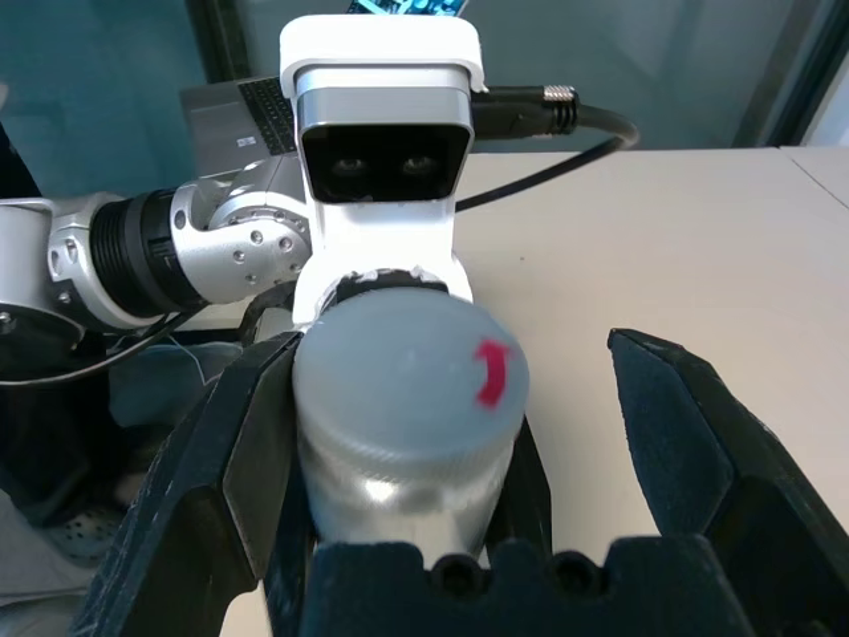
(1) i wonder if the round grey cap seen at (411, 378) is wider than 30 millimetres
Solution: Yes.
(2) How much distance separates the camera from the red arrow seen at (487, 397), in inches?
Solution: 4.1 inches.
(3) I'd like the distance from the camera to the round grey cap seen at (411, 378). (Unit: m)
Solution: 0.106 metres.
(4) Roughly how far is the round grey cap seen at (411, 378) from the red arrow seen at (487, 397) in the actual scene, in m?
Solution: 0.016 metres.
